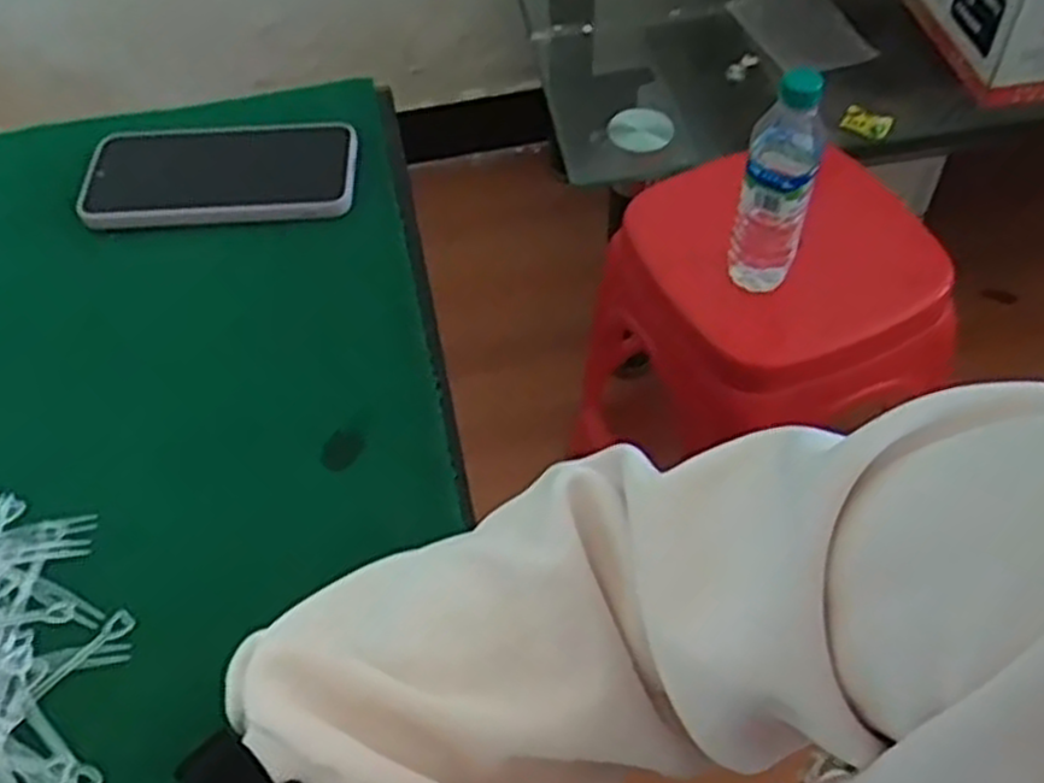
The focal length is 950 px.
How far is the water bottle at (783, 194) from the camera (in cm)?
87.7
